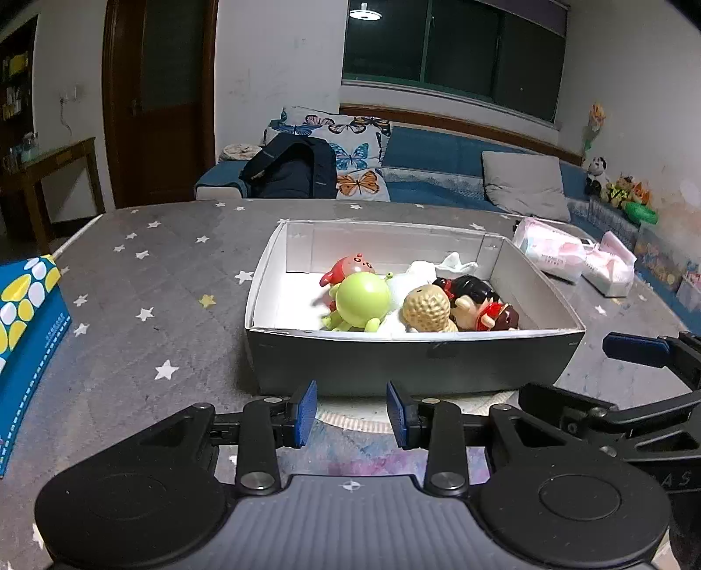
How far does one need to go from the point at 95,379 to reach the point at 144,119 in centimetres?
228.2

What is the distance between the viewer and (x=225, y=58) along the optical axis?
4.536ft

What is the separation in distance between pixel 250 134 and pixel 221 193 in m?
0.853

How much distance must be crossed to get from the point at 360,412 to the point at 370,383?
0.084 ft

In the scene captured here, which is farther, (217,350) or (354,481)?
(217,350)

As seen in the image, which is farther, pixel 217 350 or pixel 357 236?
pixel 357 236

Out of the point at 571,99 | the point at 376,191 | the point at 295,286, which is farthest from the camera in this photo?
the point at 571,99

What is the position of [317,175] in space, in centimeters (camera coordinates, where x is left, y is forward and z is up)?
(14.5, 122.6, 53.5)

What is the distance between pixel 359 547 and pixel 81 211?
8.967 feet

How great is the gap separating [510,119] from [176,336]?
2.751 metres

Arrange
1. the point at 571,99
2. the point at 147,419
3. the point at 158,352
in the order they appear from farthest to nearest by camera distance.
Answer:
the point at 571,99 > the point at 158,352 > the point at 147,419

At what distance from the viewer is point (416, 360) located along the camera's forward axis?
0.736 ft

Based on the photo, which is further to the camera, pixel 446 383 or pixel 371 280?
pixel 371 280

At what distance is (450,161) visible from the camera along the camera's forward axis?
176.3cm

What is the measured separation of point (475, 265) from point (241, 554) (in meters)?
0.374

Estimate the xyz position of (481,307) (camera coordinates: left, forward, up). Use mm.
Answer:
(-118, 288, 2)

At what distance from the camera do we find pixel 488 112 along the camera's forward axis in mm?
2014

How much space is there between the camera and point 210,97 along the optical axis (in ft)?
4.957

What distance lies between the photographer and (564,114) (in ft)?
6.730

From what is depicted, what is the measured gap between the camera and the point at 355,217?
53.9 cm

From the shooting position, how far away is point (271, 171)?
119.3 centimetres

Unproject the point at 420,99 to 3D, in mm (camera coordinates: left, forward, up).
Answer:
(-465, 1908, 1466)

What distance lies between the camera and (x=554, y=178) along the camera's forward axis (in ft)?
5.516
